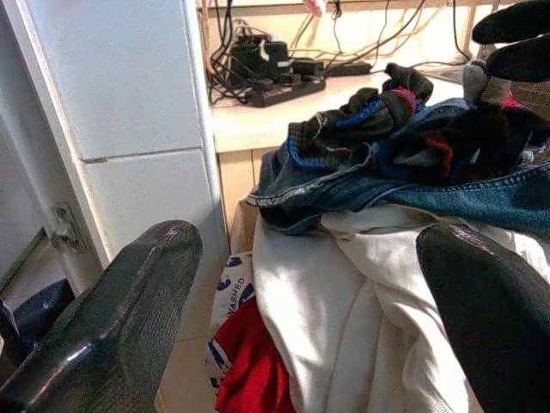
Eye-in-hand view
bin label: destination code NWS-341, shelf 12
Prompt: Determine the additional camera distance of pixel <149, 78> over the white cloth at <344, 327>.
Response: 5.1cm

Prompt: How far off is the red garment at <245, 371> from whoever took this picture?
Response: 28.0cm

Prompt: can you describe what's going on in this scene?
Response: a heap of laundry sits in front of the gripper, with dark and denim items on top of white fabric and something red lower down. behind it there's a ledge with black power gear and a tangle of cables. there's a pale tiled surface on the left, and bright light falls across the scene.

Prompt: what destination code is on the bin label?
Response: NWS-341

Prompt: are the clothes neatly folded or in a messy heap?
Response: in a messy heap

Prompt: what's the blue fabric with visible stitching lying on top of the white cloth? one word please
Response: denim

